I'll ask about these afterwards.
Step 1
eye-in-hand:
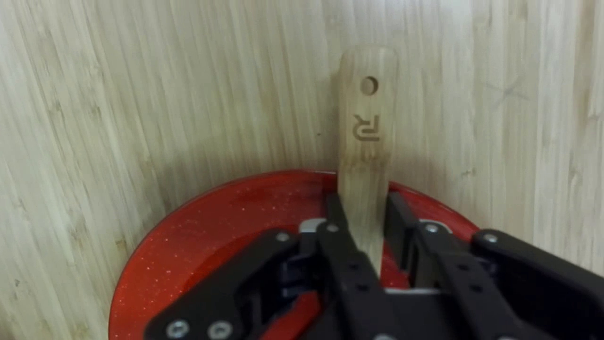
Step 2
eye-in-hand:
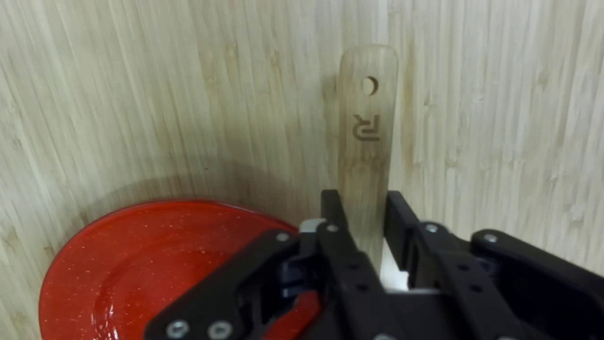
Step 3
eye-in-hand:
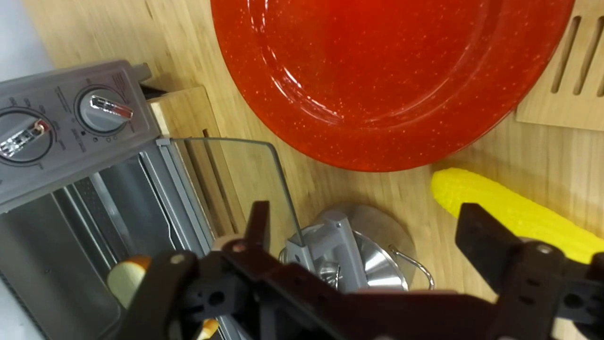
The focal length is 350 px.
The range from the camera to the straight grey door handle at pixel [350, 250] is 29 centimetres.
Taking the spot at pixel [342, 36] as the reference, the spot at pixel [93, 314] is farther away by 25 centimetres.
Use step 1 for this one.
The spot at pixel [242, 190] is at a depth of 18 centimetres.
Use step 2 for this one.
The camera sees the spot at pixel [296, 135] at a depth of 22 centimetres.
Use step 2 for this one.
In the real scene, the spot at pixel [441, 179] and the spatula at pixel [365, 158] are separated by 9 centimetres, point to point.
